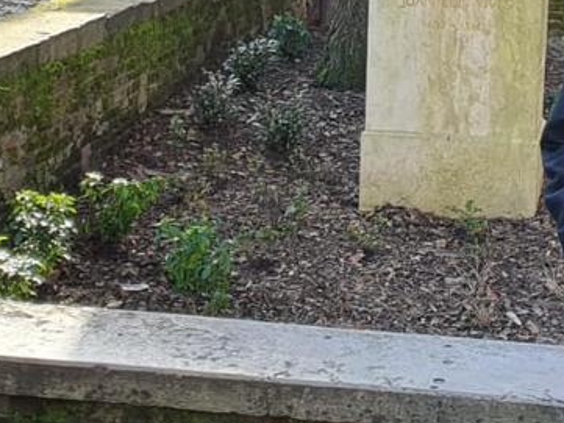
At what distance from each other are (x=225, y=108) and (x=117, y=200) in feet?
7.25

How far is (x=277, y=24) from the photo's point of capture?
1090 centimetres

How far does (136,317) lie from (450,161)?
100 inches

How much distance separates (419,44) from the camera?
6.95 metres

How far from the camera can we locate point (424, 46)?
694 centimetres

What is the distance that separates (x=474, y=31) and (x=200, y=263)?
1.82 meters

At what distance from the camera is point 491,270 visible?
20.8 feet

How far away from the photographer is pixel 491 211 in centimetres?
704

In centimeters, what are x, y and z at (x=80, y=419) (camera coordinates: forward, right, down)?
(449, -58, 60)

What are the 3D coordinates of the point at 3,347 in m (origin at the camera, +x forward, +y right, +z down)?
(4.51, -0.80, 0.39)

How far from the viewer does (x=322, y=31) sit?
1245 cm

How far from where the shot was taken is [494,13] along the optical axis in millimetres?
6828

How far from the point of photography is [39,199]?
6283 millimetres

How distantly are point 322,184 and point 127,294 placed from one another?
1.82 m

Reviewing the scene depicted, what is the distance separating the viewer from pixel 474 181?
7.02 metres

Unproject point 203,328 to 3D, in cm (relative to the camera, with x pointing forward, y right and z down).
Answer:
(475, -24, 36)
